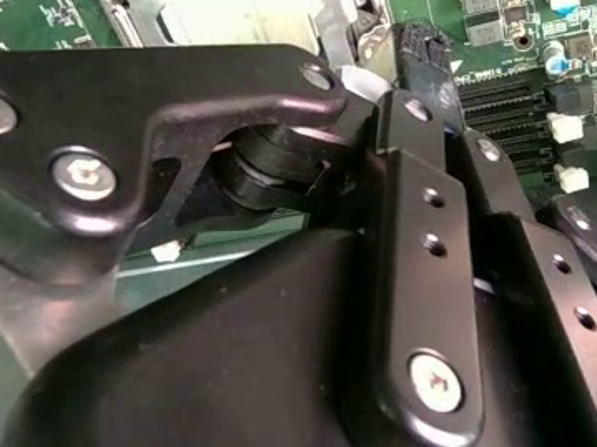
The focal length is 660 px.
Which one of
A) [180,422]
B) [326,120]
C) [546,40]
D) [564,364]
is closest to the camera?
[180,422]

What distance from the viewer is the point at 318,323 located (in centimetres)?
8.0

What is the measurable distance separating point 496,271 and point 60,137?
6.8cm

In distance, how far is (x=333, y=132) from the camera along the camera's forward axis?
12.0 cm

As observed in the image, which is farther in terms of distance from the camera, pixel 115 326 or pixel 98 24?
pixel 98 24

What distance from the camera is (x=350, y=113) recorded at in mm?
128

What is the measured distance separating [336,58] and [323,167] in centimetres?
8.7

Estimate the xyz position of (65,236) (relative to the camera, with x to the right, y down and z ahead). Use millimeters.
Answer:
(-24, 1, 71)

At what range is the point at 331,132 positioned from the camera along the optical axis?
12.0 cm

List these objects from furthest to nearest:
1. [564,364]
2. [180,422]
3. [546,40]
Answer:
[546,40] > [564,364] > [180,422]

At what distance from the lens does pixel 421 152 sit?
11.5 centimetres

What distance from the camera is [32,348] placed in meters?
0.069

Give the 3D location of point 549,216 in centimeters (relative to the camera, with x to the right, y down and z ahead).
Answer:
(4.9, -0.1, 12.5)

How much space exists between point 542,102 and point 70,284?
167 millimetres

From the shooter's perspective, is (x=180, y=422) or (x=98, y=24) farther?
(x=98, y=24)

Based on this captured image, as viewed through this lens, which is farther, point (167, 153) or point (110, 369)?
point (167, 153)

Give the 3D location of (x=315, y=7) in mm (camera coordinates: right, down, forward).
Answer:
(5, -63, 191)

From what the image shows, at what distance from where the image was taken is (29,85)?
0.083 metres

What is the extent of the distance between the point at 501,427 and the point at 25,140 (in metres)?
0.065

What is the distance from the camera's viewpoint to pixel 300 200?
12.5 cm

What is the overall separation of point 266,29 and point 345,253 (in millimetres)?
123

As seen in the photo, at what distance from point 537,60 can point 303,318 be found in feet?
0.501

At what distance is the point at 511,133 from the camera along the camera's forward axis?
0.696 feet
